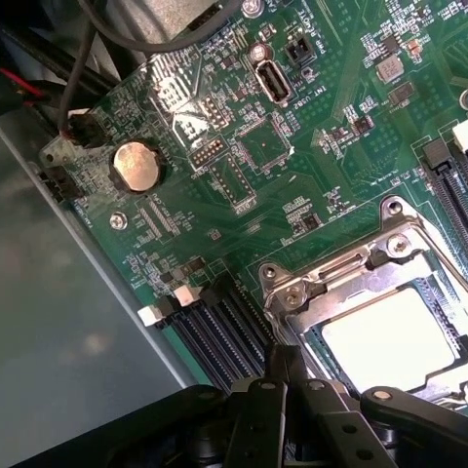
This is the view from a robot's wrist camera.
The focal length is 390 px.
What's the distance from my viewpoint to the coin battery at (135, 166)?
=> Around 15.5 cm.
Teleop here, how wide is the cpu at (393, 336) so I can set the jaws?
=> Around 4.2 cm.
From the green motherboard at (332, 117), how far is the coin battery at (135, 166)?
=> Around 8.0 cm.
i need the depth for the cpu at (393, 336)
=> Around 15.3 cm.
